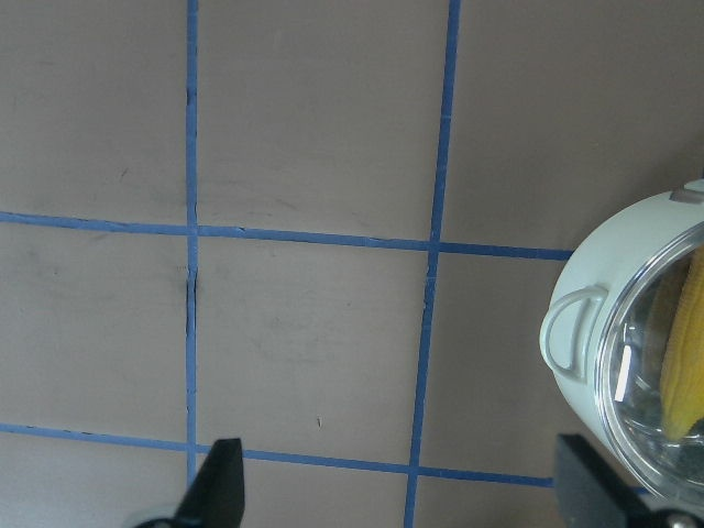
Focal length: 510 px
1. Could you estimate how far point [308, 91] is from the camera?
47.5 cm.
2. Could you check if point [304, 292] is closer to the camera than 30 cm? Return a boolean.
False
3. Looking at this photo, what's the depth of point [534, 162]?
47.1 cm.
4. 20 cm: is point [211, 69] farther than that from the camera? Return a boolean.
True
